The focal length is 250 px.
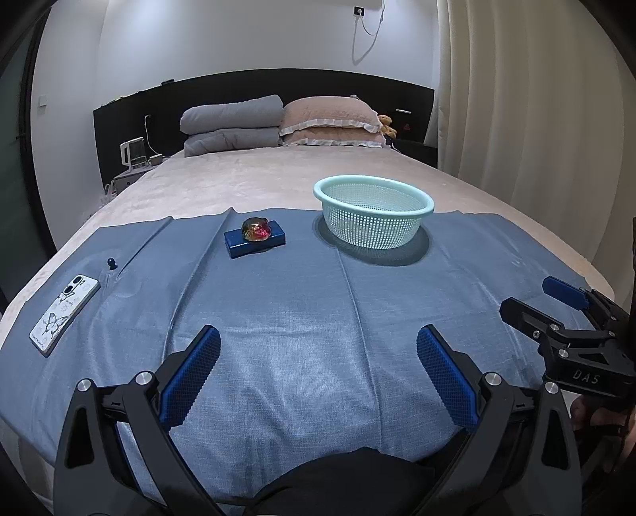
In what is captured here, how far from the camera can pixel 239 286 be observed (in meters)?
0.30

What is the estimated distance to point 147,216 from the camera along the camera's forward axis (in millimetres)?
488

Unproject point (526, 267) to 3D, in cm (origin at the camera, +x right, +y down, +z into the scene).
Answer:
(40.4, 1.7, 34.5)

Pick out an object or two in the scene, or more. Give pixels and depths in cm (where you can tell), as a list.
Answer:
- phone (65, 314)
- blue cloth (302, 318): 25.7 cm
- mint green mesh basket (372, 217)
- small dark blue box (238, 247): 35.0 cm

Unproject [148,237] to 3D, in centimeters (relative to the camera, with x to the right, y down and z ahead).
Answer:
(-32.5, -4.1, 39.0)

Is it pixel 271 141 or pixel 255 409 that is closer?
pixel 255 409

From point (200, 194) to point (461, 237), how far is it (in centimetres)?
64.0

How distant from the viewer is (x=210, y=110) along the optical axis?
3.790ft

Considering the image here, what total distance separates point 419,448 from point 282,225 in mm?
394

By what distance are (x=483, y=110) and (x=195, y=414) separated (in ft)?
6.11

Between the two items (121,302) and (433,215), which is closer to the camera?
(121,302)

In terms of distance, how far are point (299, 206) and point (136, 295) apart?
0.36 metres

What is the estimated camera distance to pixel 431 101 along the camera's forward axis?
1694mm

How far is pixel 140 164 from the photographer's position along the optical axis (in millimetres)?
1327

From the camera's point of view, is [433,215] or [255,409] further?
[433,215]

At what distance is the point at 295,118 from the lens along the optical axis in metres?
1.35

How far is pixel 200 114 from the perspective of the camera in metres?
1.14

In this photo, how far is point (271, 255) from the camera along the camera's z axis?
35.7 centimetres
